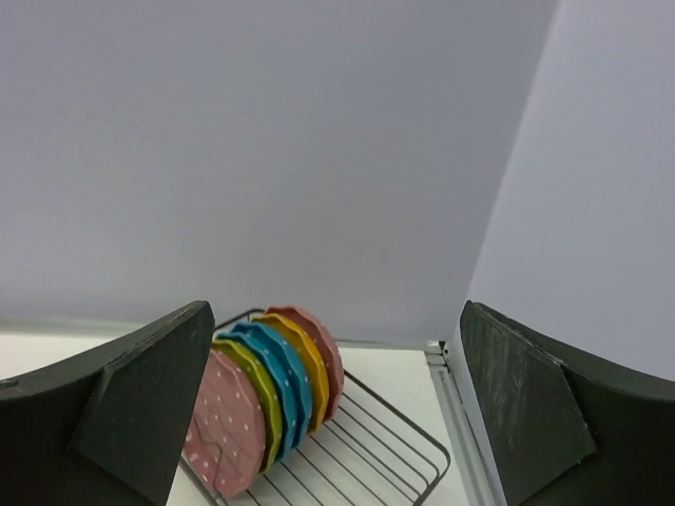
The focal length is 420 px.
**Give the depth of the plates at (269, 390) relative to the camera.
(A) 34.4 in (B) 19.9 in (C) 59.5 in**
(B) 19.9 in

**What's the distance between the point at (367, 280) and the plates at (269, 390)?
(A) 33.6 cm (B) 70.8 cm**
(A) 33.6 cm

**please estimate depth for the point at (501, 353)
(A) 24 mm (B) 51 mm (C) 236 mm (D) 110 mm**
(D) 110 mm

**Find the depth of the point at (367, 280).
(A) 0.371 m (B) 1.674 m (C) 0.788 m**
(C) 0.788 m

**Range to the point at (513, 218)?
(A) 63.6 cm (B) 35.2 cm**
(A) 63.6 cm

